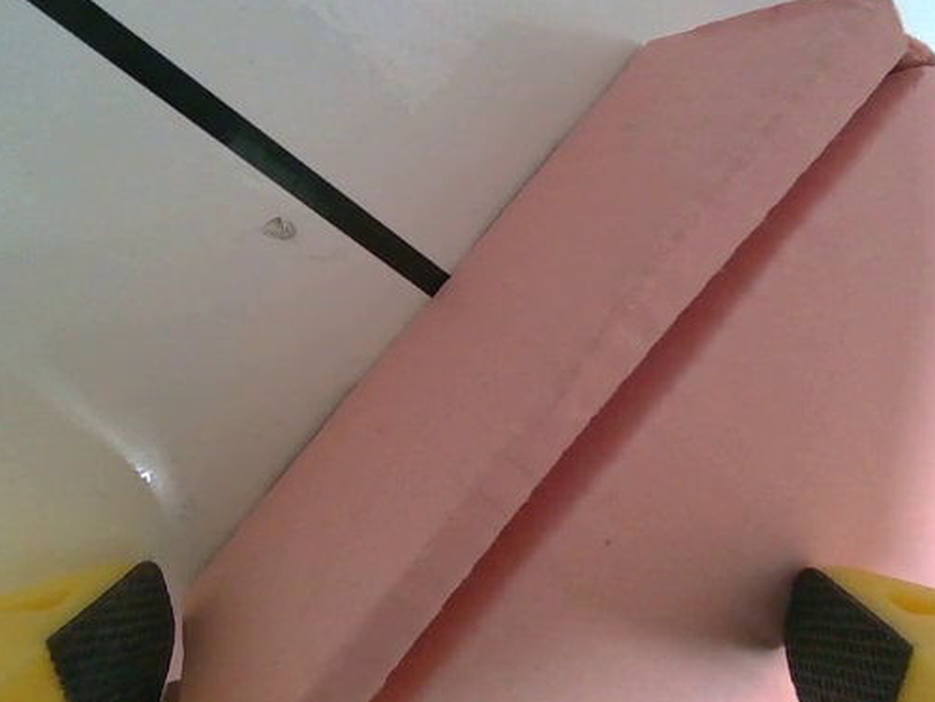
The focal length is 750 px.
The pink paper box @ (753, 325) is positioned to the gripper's right.
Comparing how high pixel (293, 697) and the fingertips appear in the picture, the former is lower.
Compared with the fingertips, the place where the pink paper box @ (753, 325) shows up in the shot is higher.
